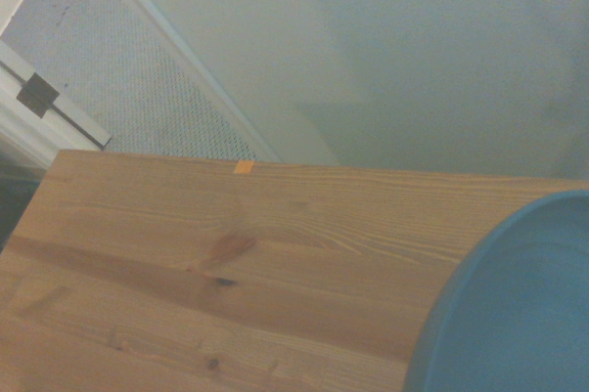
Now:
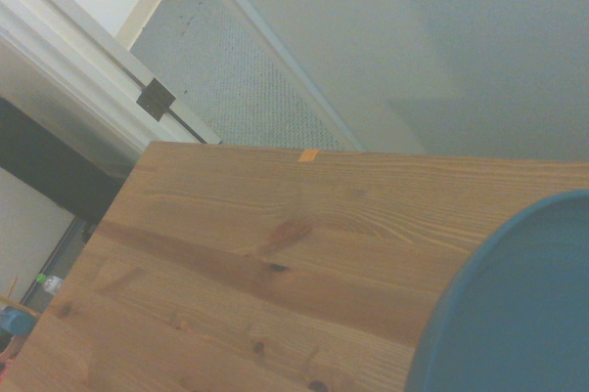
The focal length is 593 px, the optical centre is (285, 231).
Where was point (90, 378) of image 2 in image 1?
out of view
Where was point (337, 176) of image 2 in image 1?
[277, 188]
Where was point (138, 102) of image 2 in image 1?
[18, 98]
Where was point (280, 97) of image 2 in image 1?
[172, 92]
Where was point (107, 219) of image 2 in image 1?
[17, 234]
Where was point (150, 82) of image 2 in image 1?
[30, 77]
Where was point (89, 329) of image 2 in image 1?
[12, 356]
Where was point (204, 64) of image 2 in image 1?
[86, 55]
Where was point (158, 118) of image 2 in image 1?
[40, 115]
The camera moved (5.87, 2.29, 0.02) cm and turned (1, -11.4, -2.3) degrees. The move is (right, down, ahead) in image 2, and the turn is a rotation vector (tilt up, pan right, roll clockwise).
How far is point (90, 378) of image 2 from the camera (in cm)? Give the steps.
Match in image 1: out of view, so can't triangulate
Depth by eye ≈ 63.7 cm
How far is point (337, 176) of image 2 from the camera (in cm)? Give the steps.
Match in image 1: (277, 188)
Lens distortion: small
Corrected for the turn = (277, 188) rotated by (-1, 11.4, 2.3) degrees = (398, 200)
Parallax in x = 398 - 337 = 61 px
Pixels from centre = 398 - 285 = 113 px
Depth = (focal length * move right - pixels from centre * move ahead) / parallax = (593 * 5.87 - 113 * 0.02) / 61 = (3480.91 - 2.26) / 61 = 3478.65 / 61 = 57.0 cm
